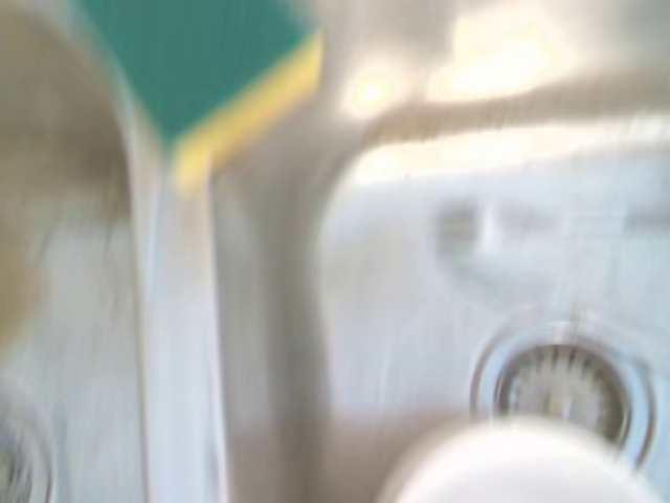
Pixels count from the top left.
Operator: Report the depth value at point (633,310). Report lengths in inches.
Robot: Somewhere near 17.3 inches.
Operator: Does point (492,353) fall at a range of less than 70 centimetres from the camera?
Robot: Yes
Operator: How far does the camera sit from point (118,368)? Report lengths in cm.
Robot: The depth is 43.2 centimetres.
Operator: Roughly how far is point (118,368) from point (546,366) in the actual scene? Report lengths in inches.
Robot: Close to 11.6 inches.
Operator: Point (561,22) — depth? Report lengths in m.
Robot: Estimated at 0.461 metres.
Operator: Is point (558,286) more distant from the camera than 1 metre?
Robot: No
